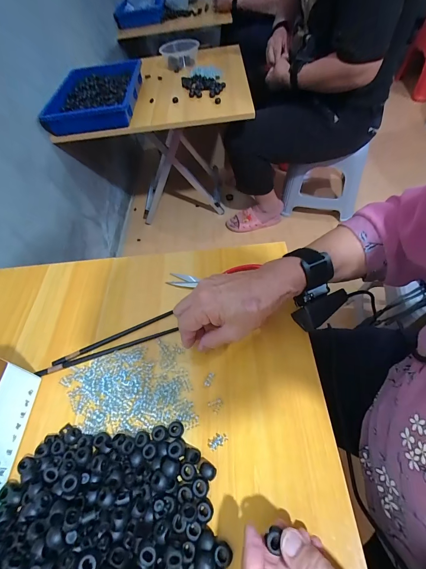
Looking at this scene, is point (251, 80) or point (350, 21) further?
point (251, 80)

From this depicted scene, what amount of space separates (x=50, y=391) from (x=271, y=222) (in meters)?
1.044

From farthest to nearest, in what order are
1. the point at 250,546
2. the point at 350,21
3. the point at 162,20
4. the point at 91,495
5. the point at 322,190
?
the point at 162,20 > the point at 322,190 > the point at 350,21 > the point at 91,495 > the point at 250,546

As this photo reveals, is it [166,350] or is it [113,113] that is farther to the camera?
[113,113]

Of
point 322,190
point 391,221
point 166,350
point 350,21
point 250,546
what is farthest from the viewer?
point 322,190

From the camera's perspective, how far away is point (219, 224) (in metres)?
1.263

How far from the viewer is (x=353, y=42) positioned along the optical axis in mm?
702

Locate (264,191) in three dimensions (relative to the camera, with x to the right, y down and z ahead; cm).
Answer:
(20.2, -36.5, 106.2)

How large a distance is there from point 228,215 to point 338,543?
3.814 ft

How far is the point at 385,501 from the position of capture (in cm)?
30.1

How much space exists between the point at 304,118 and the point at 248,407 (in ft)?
2.794

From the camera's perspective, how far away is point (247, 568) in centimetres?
20.1

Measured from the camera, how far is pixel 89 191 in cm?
100.8

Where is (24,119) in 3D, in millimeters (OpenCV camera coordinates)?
(-502, -438, 721)

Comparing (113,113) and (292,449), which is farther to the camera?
(113,113)

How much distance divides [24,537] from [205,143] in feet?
4.700

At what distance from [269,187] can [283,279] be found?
840 mm

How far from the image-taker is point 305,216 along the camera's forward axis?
1.202m

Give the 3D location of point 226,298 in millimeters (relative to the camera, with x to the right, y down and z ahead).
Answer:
(14, 15, 293)

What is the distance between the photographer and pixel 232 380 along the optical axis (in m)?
0.331

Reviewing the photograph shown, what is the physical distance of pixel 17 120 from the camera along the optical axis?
698 millimetres

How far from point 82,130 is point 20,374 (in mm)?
731

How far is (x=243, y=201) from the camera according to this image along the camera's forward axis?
133.8 cm
